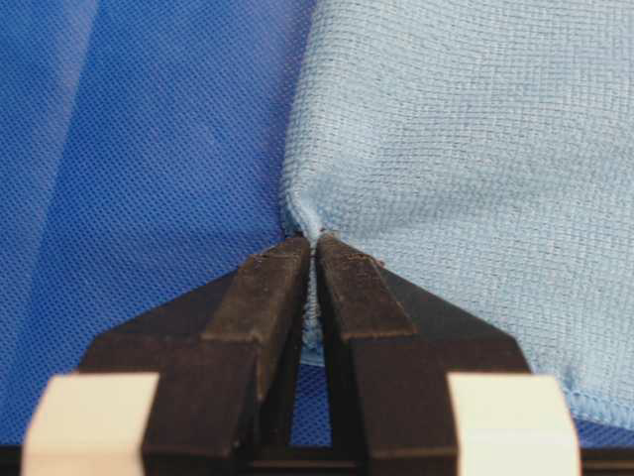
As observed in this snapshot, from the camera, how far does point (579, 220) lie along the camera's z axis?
14.3 centimetres

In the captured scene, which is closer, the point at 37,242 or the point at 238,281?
the point at 238,281

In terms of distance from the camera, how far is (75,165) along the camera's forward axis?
0.162m

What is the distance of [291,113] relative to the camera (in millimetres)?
152

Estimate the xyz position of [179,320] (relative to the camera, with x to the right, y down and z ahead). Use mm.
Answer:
(-19, 13, 95)

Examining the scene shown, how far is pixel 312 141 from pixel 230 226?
30mm

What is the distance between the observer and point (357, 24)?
15.0cm

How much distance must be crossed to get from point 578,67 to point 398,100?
43mm

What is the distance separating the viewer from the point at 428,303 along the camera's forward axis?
0.107m

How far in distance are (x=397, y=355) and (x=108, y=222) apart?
9.9cm

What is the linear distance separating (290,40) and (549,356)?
97 millimetres

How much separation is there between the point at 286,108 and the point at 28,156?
68 mm

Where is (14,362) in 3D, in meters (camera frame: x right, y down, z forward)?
(-0.073, 0.032, 0.158)

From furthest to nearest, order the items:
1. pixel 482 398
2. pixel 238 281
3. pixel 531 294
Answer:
pixel 531 294, pixel 238 281, pixel 482 398

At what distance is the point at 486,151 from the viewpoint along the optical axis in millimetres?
146

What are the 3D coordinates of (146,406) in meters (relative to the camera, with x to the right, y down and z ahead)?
(-0.018, 0.019, 0.070)

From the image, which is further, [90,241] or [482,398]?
[90,241]

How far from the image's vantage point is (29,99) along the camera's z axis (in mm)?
164

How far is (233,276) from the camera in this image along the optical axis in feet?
0.375

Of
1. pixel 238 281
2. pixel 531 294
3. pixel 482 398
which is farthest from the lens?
pixel 531 294

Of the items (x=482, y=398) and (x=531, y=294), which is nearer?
(x=482, y=398)

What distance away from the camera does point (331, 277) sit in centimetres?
11.5
